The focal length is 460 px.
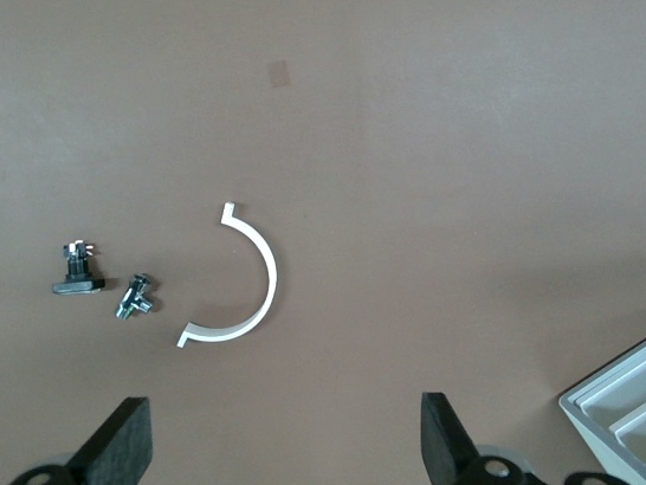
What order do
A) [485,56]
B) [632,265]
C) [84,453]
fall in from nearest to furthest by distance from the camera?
[84,453] < [485,56] < [632,265]

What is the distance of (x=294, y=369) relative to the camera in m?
0.611

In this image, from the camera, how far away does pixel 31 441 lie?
0.621 meters

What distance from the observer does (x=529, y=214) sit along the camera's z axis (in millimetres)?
583

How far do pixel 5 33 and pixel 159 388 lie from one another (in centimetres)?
48.0

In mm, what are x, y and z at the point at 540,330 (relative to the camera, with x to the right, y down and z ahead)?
(287, 116, 609)

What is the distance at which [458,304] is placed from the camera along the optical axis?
0.601 meters

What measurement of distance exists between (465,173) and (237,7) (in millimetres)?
342

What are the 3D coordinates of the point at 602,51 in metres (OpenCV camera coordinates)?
(0.340, -0.232, 0.552)

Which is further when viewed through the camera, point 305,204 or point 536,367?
point 536,367

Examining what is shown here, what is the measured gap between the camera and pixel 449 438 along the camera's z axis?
12.1cm

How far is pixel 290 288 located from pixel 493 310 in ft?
0.878

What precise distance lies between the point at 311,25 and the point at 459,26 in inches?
6.99

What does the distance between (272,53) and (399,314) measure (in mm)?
362

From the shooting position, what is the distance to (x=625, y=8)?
21.41 inches

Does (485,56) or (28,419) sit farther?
(28,419)

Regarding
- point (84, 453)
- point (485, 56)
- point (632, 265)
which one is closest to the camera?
point (84, 453)

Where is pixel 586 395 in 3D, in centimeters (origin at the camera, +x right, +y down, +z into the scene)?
(34.5, 20.1, 60.5)

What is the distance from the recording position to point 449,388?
62.0 centimetres

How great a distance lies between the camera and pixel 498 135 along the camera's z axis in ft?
1.857

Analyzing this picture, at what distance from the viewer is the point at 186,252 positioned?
582 millimetres

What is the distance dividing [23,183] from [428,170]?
1.668 ft

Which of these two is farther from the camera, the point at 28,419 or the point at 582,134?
the point at 28,419
